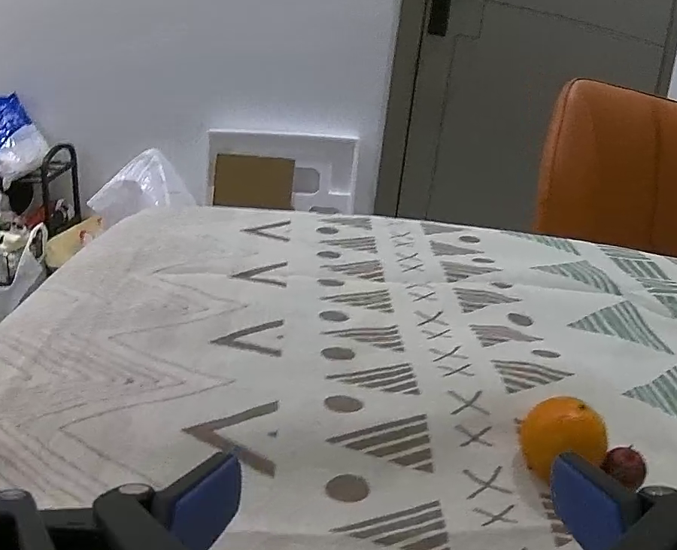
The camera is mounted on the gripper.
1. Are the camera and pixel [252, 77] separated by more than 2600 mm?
no
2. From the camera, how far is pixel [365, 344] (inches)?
12.7 in
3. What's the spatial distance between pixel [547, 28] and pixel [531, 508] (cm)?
162.0 cm
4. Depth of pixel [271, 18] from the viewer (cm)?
152.8 cm
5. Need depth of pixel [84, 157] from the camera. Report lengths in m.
1.707 m
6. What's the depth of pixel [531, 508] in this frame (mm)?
220 mm
